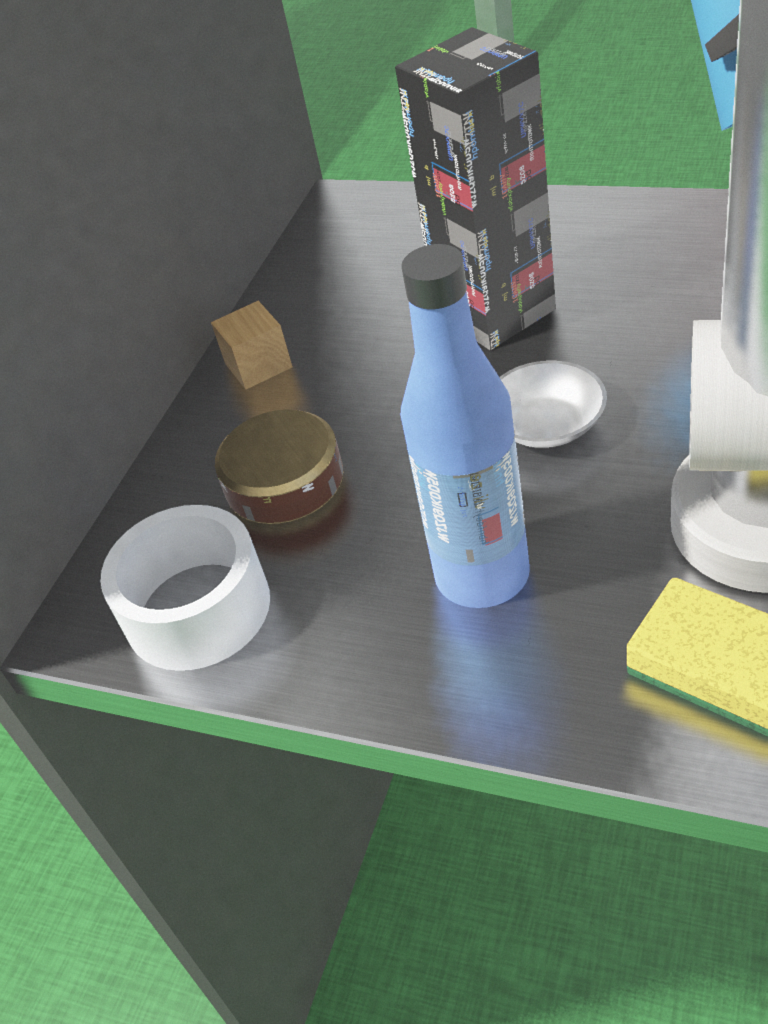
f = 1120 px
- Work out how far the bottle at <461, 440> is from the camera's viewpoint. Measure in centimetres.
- 58.5 centimeters
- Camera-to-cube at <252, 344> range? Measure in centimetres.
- 84.8 centimeters
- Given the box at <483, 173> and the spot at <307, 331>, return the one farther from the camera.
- The spot at <307, 331>
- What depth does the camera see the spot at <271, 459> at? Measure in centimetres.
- 75.7 centimeters
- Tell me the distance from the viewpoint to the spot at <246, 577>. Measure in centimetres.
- 67.5 centimeters
